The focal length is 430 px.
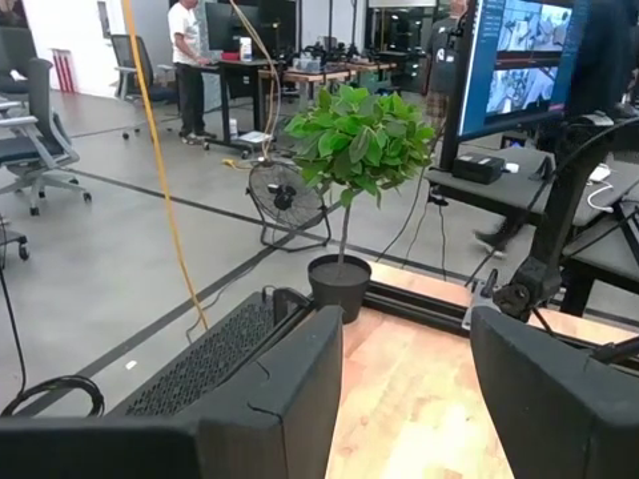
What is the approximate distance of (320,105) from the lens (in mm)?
639

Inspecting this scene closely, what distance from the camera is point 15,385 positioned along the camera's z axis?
1865 millimetres

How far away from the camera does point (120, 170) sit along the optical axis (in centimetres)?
434.4

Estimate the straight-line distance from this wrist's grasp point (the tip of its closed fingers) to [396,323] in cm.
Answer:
74.4

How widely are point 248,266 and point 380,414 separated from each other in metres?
2.239

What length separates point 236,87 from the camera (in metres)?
5.057

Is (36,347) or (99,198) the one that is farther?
(99,198)

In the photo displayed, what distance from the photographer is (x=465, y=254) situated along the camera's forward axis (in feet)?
9.597

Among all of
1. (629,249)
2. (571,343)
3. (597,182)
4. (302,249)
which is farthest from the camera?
(302,249)

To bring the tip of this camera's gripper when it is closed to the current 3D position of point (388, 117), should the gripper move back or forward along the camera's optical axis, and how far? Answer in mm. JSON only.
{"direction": "forward", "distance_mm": 512}

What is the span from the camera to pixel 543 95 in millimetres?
1376

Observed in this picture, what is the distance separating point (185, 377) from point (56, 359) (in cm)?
163.4

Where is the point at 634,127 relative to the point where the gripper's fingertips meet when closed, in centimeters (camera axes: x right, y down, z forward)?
(37.9, -16.4, 40.2)

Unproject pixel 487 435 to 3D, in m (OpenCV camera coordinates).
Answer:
(0.241, 0.281, 0.590)

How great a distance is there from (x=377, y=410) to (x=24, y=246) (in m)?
2.925

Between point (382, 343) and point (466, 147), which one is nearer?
point (382, 343)

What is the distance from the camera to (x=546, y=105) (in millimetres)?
1416

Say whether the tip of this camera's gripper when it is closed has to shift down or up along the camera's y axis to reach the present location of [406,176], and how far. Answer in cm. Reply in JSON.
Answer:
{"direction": "up", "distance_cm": 12.0}

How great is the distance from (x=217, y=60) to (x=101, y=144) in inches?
66.17

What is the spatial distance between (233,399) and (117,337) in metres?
2.340

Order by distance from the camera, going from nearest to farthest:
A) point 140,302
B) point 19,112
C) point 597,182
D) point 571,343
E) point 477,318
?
point 477,318 < point 571,343 < point 597,182 < point 140,302 < point 19,112

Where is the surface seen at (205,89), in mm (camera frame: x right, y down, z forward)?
(-1302, -1733, 5147)

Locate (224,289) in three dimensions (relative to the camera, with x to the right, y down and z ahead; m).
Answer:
(-0.542, 0.289, 2.553)

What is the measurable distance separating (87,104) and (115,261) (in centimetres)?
465.3

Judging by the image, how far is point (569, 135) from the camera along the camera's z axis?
0.573 m

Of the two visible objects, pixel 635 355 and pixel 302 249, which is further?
pixel 302 249

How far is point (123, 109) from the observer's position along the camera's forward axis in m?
6.380
